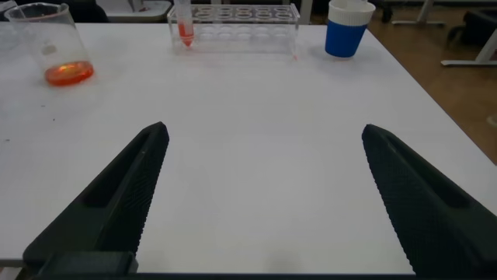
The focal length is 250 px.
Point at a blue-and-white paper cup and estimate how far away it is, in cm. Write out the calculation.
Position in the image: (351, 12)
Opposite edges: (328, 26), (364, 30)
Size in the image = √((364 − 328)² + (30 − 26)²) = 36 px
Real size ≈ 6.2 cm
Depth = focal length × real size ÷ size in the image = 250 × 6.2 ÷ 36 = 43.1 cm
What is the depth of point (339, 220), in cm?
24.8
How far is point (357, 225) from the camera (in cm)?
24.4
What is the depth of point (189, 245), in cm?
22.9
